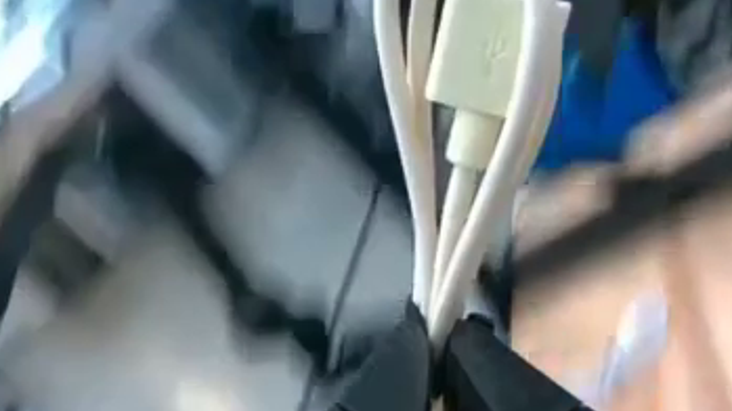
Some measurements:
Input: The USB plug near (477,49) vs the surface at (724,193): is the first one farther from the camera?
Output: No.
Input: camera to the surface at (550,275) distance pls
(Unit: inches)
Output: Somewhere near 27.5 in.
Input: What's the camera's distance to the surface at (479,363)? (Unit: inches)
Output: I'd say 3.4 in.
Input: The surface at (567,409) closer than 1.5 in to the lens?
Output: No.
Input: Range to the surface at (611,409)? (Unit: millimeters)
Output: It's 511 mm away.
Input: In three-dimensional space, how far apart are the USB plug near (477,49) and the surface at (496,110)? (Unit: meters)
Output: About 0.009 m, straight-line.
